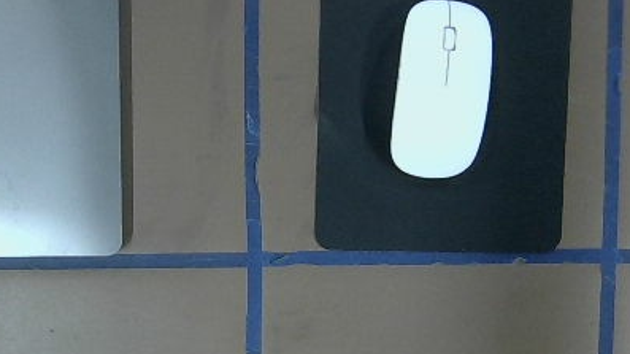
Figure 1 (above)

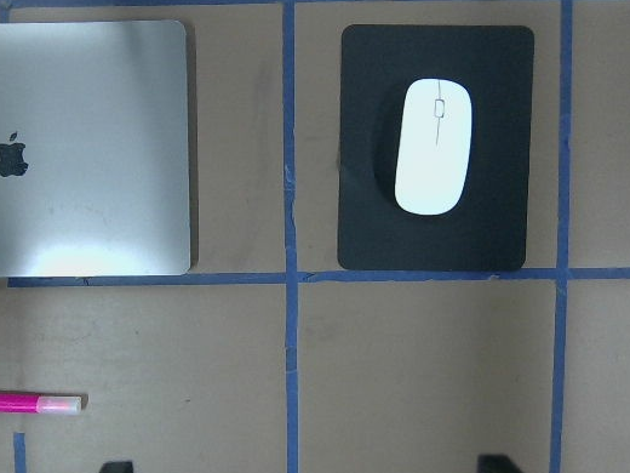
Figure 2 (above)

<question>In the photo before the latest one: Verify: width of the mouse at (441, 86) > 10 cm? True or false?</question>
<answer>false</answer>
